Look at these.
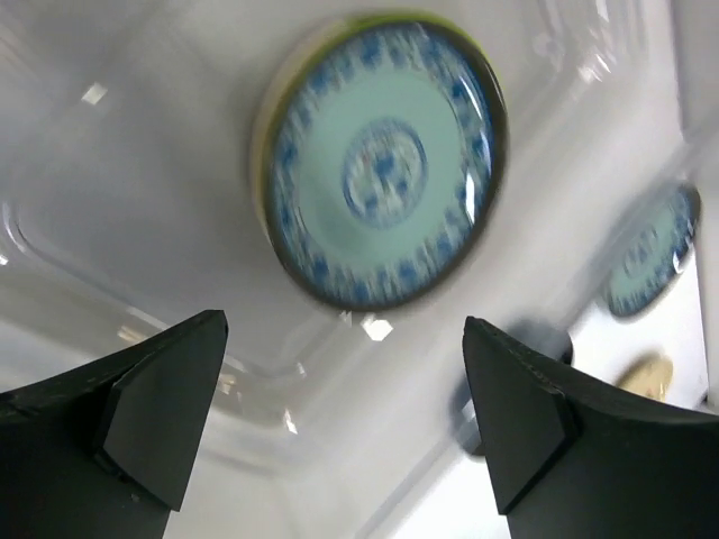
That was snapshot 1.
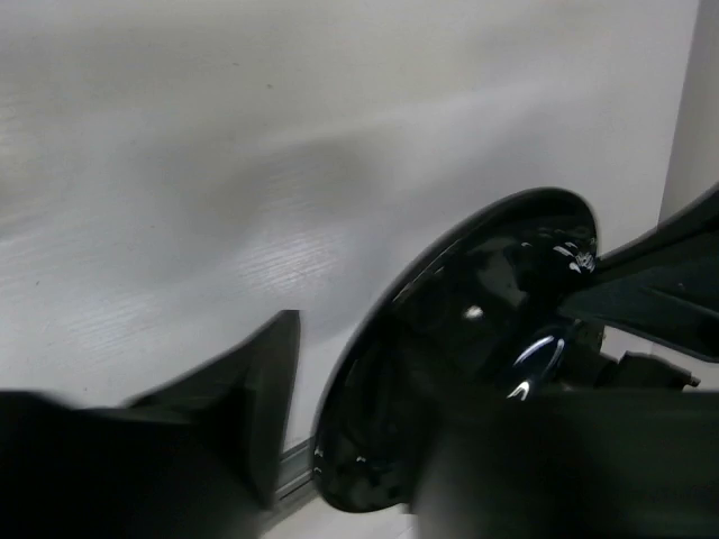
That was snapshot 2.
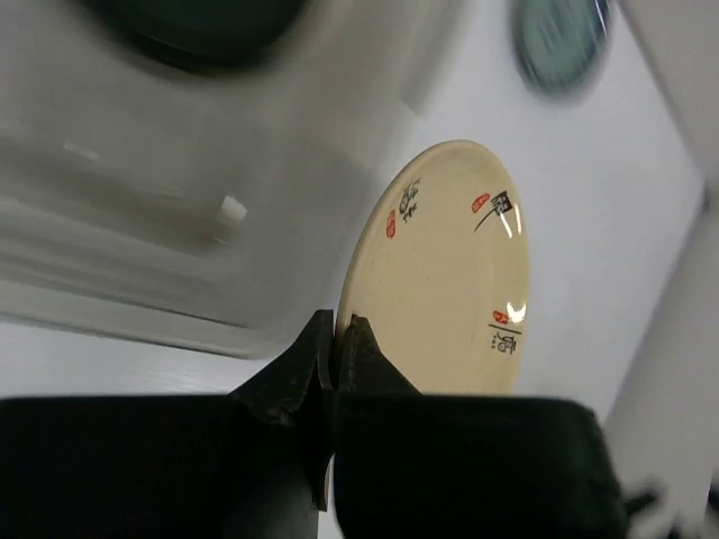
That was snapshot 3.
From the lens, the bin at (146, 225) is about 10.7 inches away.
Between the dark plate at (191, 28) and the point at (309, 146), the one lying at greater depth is the point at (309, 146).
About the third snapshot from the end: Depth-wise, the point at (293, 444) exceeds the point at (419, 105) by 3.9 inches.
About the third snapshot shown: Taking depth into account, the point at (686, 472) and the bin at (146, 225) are 35.0 inches apart.
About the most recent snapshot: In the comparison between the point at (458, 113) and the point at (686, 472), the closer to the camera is the point at (458, 113).
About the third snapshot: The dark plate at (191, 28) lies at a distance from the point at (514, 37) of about 12.4 inches.
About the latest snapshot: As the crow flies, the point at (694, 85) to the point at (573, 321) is 14.6 inches.
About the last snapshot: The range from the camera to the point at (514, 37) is 16.6 inches.
